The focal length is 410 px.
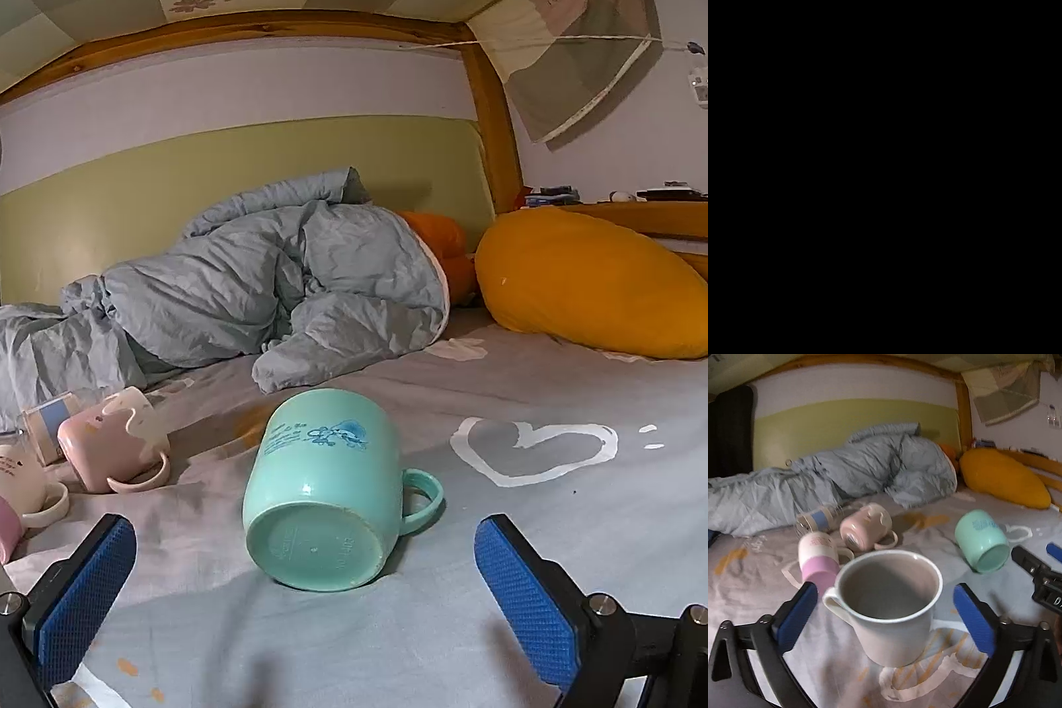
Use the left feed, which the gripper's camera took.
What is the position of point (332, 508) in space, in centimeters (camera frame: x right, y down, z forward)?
(-0.9, 6.8, 17.0)

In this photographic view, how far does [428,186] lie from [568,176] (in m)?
0.406

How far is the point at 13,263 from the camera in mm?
781

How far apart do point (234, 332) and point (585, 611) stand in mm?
692

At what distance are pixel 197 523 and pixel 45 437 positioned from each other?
0.920 feet

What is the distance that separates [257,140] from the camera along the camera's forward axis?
929mm

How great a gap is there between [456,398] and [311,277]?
47.0 centimetres

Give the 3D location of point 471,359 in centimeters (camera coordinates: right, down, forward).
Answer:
(16.6, 0.5, 56.0)

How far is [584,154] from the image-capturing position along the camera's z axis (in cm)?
84.0

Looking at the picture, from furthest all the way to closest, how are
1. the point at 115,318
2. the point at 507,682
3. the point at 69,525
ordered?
the point at 115,318 > the point at 69,525 > the point at 507,682

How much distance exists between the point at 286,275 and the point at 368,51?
788 mm

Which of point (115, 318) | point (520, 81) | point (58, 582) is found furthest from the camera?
point (520, 81)

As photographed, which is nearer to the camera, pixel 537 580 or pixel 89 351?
pixel 537 580

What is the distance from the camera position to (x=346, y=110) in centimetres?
97.8

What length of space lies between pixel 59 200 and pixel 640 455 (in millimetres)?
1210

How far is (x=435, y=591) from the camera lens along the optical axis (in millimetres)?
175

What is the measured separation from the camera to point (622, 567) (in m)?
0.156

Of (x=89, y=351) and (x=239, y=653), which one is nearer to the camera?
(x=239, y=653)

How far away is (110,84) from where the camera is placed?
76.2 cm

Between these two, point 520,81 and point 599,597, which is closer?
point 599,597

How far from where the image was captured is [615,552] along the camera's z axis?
168 millimetres

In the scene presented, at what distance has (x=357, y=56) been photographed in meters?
0.945

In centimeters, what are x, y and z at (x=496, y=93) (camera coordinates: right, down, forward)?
(46.9, -82.9, 104.0)
